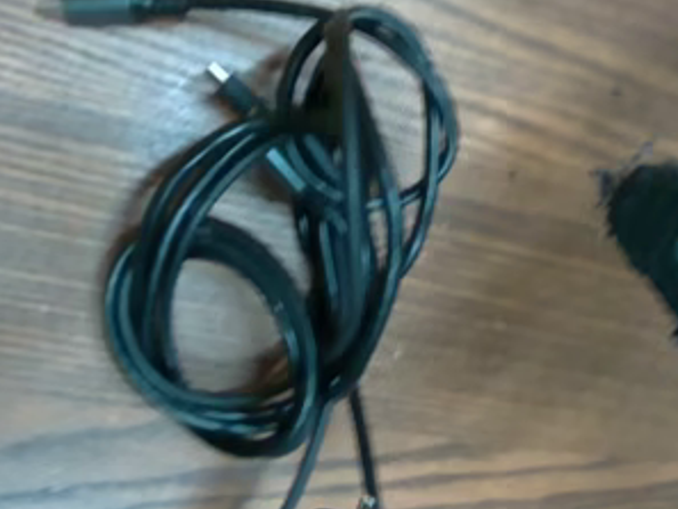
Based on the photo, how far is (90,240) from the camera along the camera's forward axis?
23.7 centimetres

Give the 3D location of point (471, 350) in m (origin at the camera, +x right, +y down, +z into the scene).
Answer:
(0.050, 0.037, 0.279)

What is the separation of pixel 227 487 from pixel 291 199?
102 mm

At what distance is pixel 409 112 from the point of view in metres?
0.267

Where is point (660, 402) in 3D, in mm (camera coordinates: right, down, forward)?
(137, 63, 307)

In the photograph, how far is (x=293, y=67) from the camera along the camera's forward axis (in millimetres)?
239

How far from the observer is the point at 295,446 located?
0.250m

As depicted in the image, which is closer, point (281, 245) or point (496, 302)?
point (281, 245)

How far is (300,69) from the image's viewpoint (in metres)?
0.242

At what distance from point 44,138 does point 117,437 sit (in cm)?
9.8

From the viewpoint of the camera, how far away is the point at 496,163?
278mm

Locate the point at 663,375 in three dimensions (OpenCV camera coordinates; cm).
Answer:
(13.7, 5.1, 30.7)

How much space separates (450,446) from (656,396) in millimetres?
96

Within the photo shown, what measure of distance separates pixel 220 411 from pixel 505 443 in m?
0.115

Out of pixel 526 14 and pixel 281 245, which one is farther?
pixel 526 14

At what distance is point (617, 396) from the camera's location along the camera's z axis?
0.301 meters

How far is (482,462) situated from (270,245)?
0.390 ft

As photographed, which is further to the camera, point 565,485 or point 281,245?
point 565,485

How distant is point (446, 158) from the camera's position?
0.838ft

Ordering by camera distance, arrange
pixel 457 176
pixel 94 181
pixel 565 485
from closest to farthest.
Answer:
pixel 94 181 → pixel 457 176 → pixel 565 485

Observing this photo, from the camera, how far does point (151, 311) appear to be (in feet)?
0.765

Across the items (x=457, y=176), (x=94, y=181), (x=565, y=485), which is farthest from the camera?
(x=565, y=485)

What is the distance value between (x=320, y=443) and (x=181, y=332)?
0.064 meters
